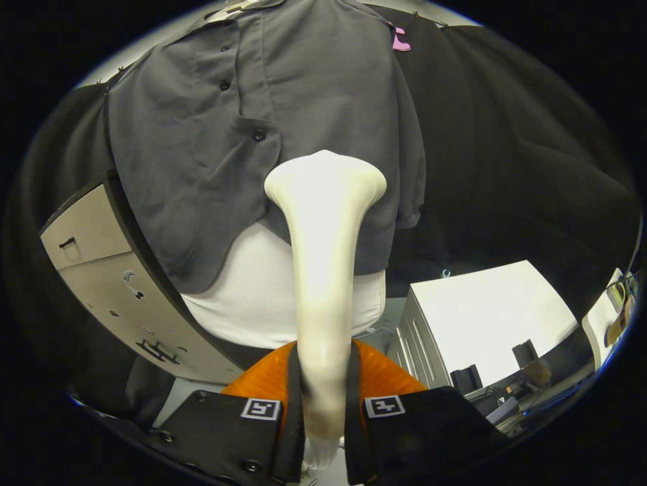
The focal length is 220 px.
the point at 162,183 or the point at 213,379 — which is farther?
the point at 213,379

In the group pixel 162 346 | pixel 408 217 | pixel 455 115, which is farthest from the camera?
pixel 455 115

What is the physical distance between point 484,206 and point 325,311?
1.203 m

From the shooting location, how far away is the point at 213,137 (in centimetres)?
22.1

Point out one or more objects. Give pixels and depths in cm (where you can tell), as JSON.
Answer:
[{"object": "lowest visible button", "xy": [258, 135], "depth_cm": 22.5}, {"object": "white mannequin torso", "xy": [250, 297], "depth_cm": 31.7}, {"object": "garment steamer", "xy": [324, 270], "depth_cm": 12.3}, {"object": "dark grey button-up shirt", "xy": [290, 128], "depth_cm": 22.6}, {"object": "white table", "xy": [493, 316], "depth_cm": 44.3}, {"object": "beige cabinet panel", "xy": [108, 283]}]

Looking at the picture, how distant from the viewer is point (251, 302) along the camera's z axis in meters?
0.321

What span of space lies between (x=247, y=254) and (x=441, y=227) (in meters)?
1.057

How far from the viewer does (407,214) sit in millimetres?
335

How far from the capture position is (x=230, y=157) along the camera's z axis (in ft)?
0.763

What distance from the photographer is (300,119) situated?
0.726 ft

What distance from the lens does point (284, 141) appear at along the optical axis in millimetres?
232

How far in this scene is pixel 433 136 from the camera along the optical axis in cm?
76.3

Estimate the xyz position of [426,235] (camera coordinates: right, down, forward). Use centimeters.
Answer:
(55.1, -4.8, 108.9)

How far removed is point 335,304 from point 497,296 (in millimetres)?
677

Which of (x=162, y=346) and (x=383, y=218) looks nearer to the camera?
(x=383, y=218)

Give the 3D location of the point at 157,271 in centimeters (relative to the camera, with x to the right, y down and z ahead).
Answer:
(-32.5, 5.8, 34.0)

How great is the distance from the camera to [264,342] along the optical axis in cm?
36.5

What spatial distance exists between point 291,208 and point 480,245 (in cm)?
134.9
